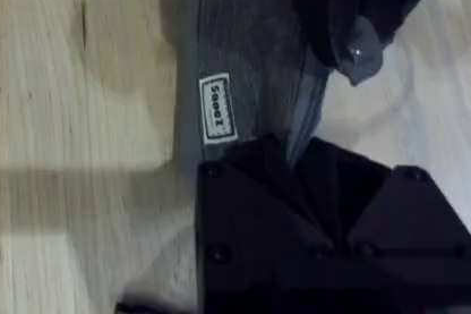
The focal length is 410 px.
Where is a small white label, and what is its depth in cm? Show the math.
Position in the image: (216, 108)
Opposite edges: (215, 75), (221, 143)
Apparent size = √((221 − 215)² + (143 − 75)²) = 68 px
Physical size ≈ 3.5 cm
Depth = focal length × physical size ÷ apparent size = 410 × 3.5 ÷ 68 = 21.1 cm
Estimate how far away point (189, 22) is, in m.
0.24
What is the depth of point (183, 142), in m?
0.26
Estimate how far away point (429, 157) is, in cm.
31.2
